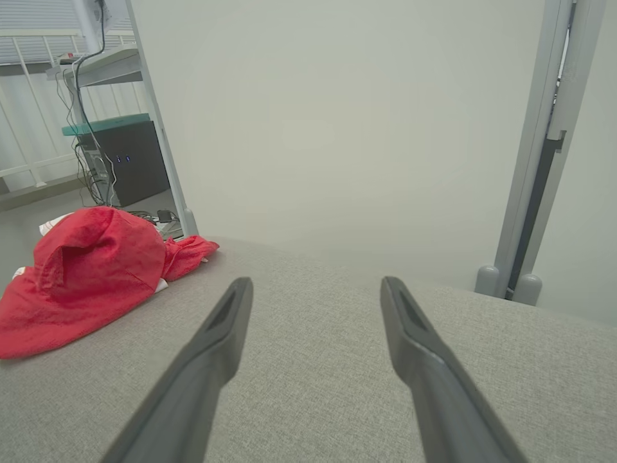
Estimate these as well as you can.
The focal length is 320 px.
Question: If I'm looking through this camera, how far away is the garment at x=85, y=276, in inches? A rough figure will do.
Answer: about 13 inches

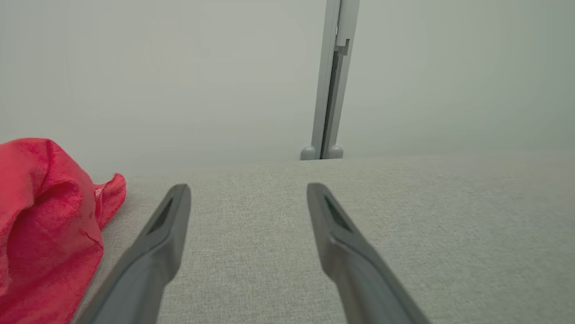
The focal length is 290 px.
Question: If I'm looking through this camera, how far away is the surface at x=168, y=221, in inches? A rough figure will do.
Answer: about 3 inches

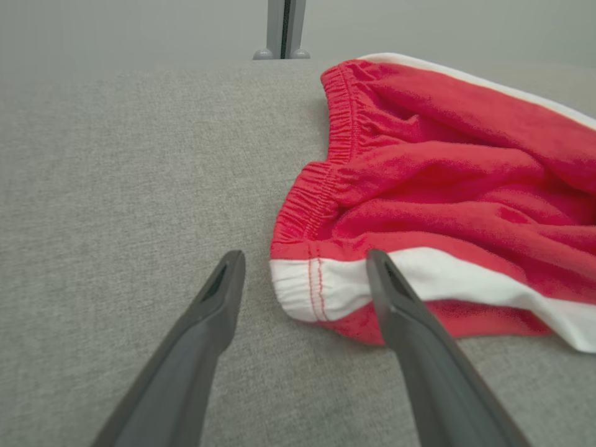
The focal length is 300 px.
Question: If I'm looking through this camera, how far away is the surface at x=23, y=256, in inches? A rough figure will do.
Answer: about 5 inches

